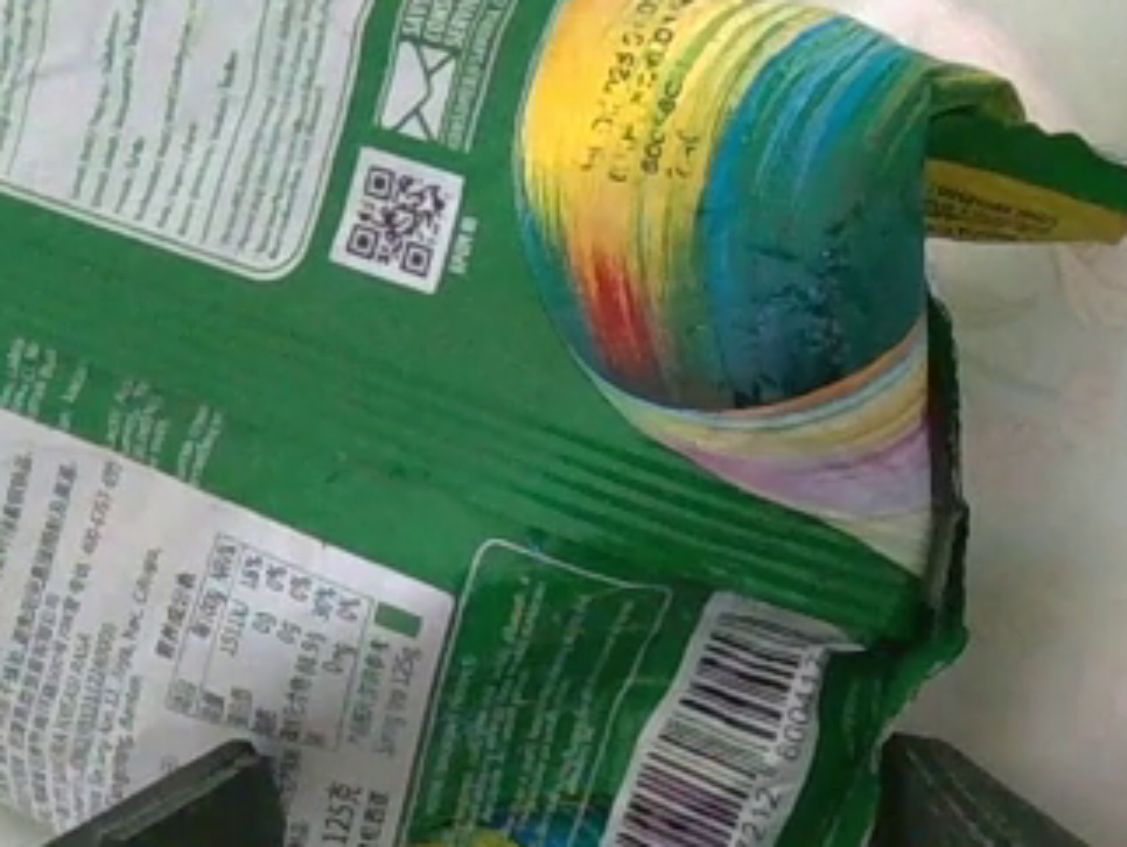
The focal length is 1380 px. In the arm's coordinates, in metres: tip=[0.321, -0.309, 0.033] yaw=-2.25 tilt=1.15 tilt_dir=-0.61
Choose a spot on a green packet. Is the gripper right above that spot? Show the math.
Green packet: at (383, 348)
Going straight down, the gripper lands at: (572, 766)
Offset right in the image ≈ -0.014 m
Offset up in the image ≈ 0.039 m
Image right, in the arm's axes = (cos(yaw), sin(yaw)) = (cos(-2.25), sin(-2.25)) = (-0.628, -0.778)
Image up, in the arm's axes = (-sin(yaw), cos(yaw)) = (0.778, -0.628)
Move = offset right * image right + offset up * image up = -0.014 * (-0.628, -0.778) + 0.039 * (0.778, -0.628) = (0.039, -0.014) m
Goal = tip + move = (0.321, -0.309) + (0.039, -0.014) = (0.360, -0.323) m
Length of the move = sqrt(0.039^2 + (-0.014)^2) = 0.041 m
Lined up (within 0.02 m)? 0.041 >= 0.02, so no
